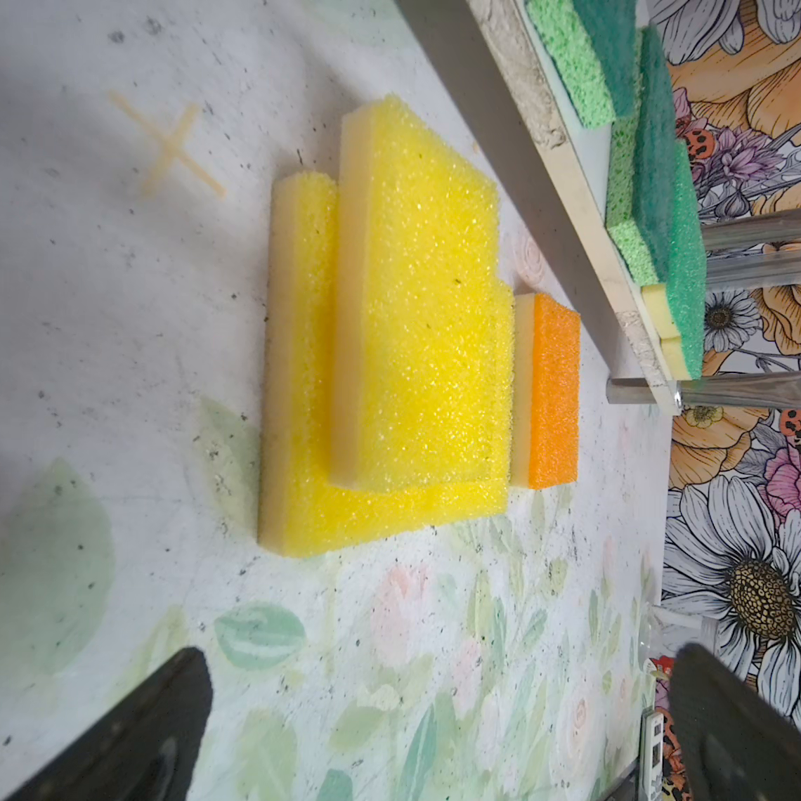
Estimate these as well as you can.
Operator: From the camera's view, which of right or left makes the statement 'the orange foam sponge at (546, 323) lies to the ___ of the yellow sponge at (415, 408)' true?
(1) left (2) right
Robot: 2
Operator: If I drag the orange foam sponge at (546, 323) straight toward the yellow sponge at (415, 408), which way does it move in the image, left or right?
(1) right (2) left
Robot: 2
Operator: Which statement about distance from the camera is false: the yellow sponge at (415, 408) is nearer or the orange foam sponge at (546, 323) is nearer?
(1) the yellow sponge is nearer (2) the orange foam sponge is nearer
Robot: 2
